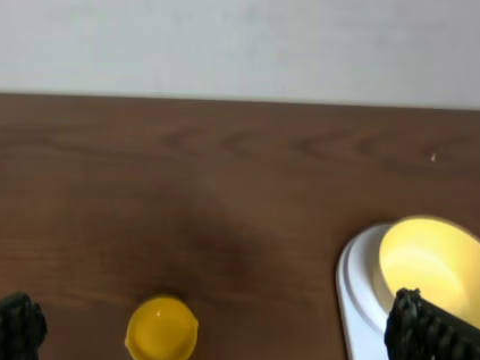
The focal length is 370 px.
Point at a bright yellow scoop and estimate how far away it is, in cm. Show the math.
Position in the image: (161, 337)
Edges: (127, 331), (192, 349)
Apparent size = sqrt((192 - 127)**2 + (349 - 331)**2) = 67 px
Actual size ~ 6.3 cm
Depth = focal length * actual size / apparent size = 370 * 6.3 / 67 = 34.8 cm
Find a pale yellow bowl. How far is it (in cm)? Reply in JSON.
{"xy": [436, 260], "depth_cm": 39.0}
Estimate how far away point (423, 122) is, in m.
0.60
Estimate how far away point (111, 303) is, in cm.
38.8
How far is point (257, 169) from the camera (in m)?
0.52
